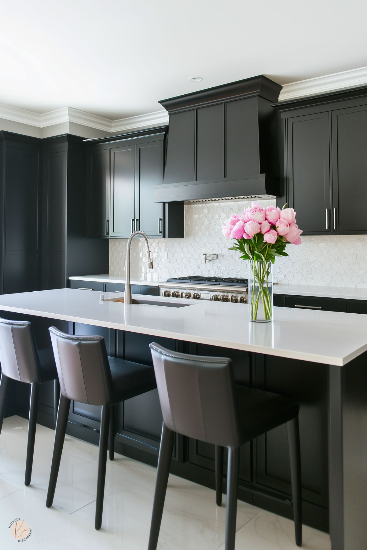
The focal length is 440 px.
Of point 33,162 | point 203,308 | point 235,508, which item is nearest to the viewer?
point 235,508

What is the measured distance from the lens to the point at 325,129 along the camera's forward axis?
143 inches

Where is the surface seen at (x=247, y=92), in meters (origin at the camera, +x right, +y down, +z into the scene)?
(0.57, -1.61, 3.93)

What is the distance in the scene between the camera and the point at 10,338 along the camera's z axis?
2.36 metres

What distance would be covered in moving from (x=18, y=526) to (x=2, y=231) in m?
3.35

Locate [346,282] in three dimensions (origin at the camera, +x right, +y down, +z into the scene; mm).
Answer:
(1418, 61, 3857)

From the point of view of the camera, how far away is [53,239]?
5098 millimetres

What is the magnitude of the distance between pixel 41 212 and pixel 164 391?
401 cm

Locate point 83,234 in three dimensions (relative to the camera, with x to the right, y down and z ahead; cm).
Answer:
(-117, -48, 521)

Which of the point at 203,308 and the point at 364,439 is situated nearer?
the point at 364,439

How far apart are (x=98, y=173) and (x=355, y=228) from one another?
2.97m

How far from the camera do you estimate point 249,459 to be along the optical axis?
7.08 ft

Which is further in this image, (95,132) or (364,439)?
(95,132)

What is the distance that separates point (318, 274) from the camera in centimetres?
401

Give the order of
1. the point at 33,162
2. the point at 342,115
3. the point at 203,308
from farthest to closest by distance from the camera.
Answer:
the point at 33,162 > the point at 342,115 > the point at 203,308

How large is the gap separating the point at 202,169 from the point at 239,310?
2076 millimetres

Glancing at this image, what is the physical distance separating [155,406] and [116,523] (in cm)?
61

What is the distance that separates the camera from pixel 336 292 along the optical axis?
3451 millimetres

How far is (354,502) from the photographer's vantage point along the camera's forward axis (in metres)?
1.62

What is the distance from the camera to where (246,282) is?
3979mm

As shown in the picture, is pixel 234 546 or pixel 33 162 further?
pixel 33 162

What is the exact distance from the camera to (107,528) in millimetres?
2088

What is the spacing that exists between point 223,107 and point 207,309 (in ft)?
7.68
